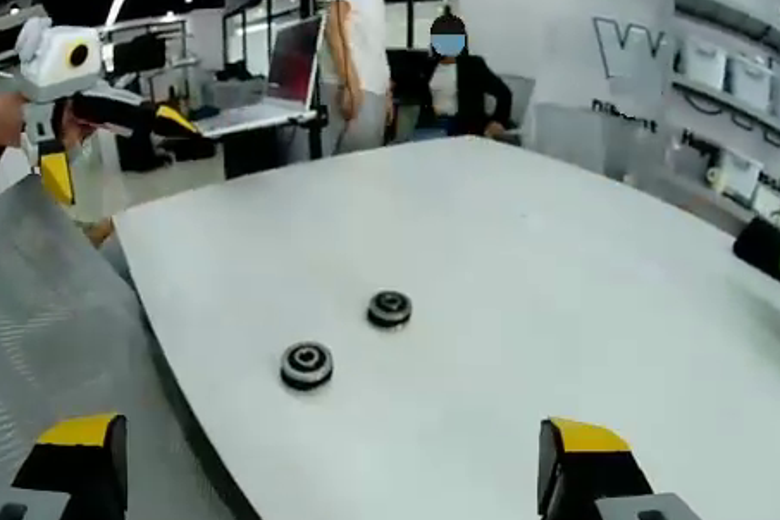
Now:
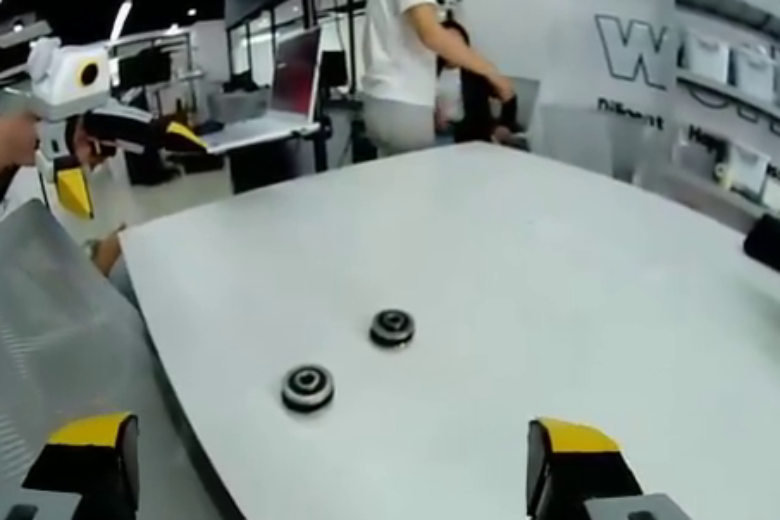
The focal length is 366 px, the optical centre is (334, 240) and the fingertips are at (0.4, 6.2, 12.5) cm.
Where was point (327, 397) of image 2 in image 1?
[326, 375]
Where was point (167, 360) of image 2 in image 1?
[165, 343]
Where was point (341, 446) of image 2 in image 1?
[340, 426]
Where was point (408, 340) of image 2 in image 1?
[406, 321]
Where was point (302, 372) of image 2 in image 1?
[301, 350]
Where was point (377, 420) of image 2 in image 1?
[376, 399]
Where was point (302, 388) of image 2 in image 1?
[301, 365]
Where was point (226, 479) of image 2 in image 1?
[225, 459]
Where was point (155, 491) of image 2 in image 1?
[151, 472]
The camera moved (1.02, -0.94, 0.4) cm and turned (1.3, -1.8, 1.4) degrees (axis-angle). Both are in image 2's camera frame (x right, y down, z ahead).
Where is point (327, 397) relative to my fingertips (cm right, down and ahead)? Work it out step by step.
Match in image 1: (326, 375)
Lens distortion: small
Without the rotation = (326, 375) rotated by (-1.3, 1.8, -1.4) degrees = (341, 385)
Shift in x = 341 - 327 = 14 px
Pixels from centre = 341 - 334 = 7 px
Depth = (focal length * move right - pixels from centre * move ahead) / shift = (366 * 1.02 - 7 * 0.4) / 14 = (373.32 - 2.8) / 14 = 370.52 / 14 = 26.5 cm
Right of the camera ≈ -0.5 cm
Down from the camera ≈ 12.1 cm
Offset = (right, down, depth) - fingertips = (-0.5, 12.1, 26.5) - (0.4, 6.2, 12.5) = (-0.9, 5.9, 14.0) cm
Between the fingers? no
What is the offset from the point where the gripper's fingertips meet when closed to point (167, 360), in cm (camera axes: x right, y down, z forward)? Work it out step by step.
Match in image 1: (165, 343)
Lens distortion: too large to triangulate
Depth ≈ 31.9 cm
Right of the camera ≈ -16.3 cm
Down from the camera ≈ 11.8 cm
Offset = (right, down, depth) - fingertips = (-16.3, 11.8, 31.9) - (0.4, 6.2, 12.5) = (-16.7, 5.6, 19.4) cm
Between the fingers? no
